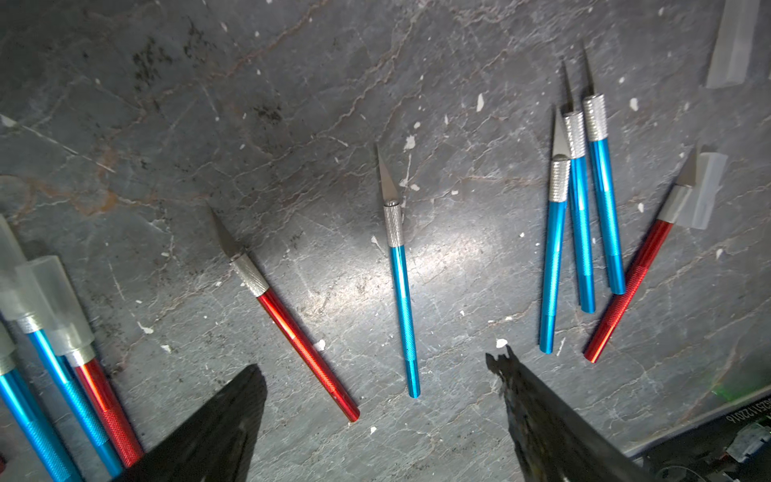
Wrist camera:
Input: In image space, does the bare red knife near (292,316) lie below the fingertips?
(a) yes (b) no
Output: b
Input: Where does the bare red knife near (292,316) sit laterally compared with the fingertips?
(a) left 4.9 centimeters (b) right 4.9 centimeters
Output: a
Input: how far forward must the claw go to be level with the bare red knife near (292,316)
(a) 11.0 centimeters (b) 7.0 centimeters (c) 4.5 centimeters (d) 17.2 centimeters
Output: c
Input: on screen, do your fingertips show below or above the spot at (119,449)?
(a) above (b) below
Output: a
